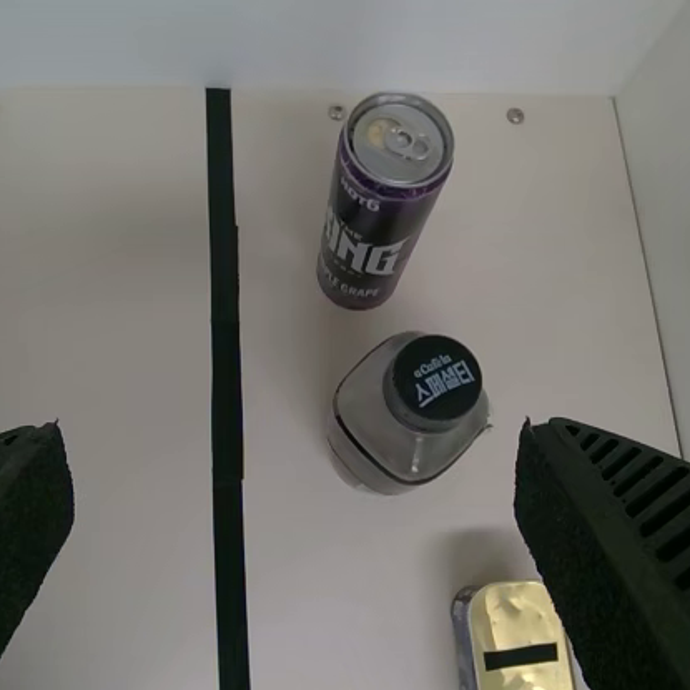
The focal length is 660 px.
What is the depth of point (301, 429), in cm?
42.8
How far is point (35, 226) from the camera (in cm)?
44.4
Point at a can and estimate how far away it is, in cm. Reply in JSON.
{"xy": [396, 140], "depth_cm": 31.5}
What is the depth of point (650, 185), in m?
0.480
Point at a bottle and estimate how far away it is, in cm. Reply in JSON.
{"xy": [411, 408], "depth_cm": 26.8}
